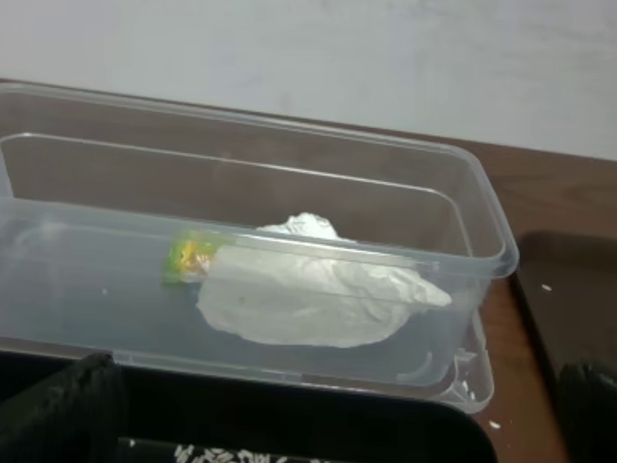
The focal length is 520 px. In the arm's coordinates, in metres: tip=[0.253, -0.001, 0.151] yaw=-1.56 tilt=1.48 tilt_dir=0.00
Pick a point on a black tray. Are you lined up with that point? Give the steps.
Black tray: pixel (413, 443)
Where the gripper would land if it went straight down: below the image
Offset right in the image ≈ 0.056 m
Offset up in the image ≈ 0.087 m
Image right, in the arm's axes = (cos(yaw), sin(yaw)) = (cos(-1.56), sin(-1.56)) = (0.011, -1.000)
Image up, in the arm's axes = (-sin(yaw), cos(yaw)) = (1.000, 0.011)
Move = offset right × image right + offset up × image up = 0.056 × (0.011, -1.000) + 0.087 × (1.000, 0.011) = (0.088, -0.055) m
Goal = tip + move = (0.253, -0.001) + (0.088, -0.055) = (0.341, -0.056) m
Distance to move = √(0.088² + (-0.055)²) = 0.104 m
Lined up (within 0.02 m)? 0.104 ≥ 0.02, so no
